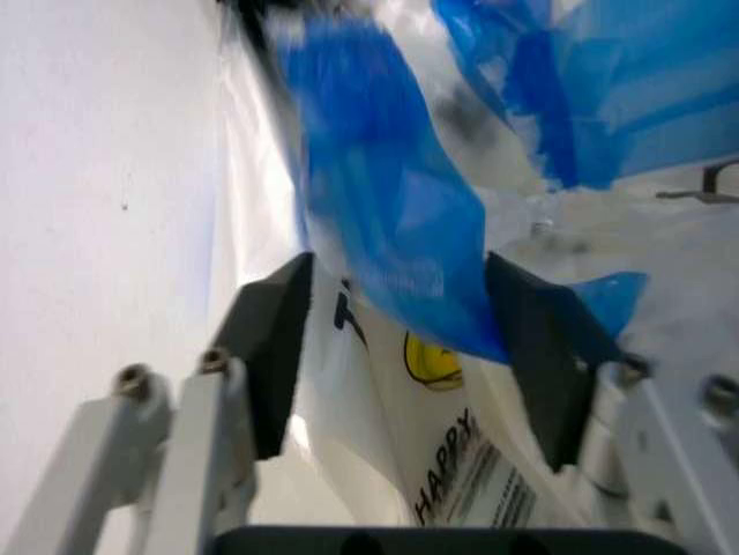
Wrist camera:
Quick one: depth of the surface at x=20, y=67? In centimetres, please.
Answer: approximately 18.2 centimetres
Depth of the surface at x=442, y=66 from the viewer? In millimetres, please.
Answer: approximately 232 millimetres
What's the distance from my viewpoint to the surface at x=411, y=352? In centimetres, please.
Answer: approximately 26.6 centimetres
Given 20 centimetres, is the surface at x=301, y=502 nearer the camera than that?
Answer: nope
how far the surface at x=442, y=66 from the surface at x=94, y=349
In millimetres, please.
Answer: approximately 235 millimetres
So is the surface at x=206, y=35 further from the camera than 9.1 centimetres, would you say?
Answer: yep
